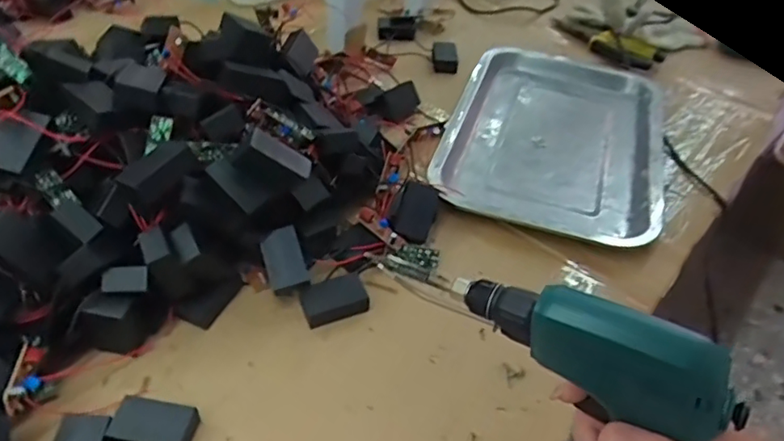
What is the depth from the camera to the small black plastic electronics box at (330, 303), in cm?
43.7
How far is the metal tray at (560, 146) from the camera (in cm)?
59.8
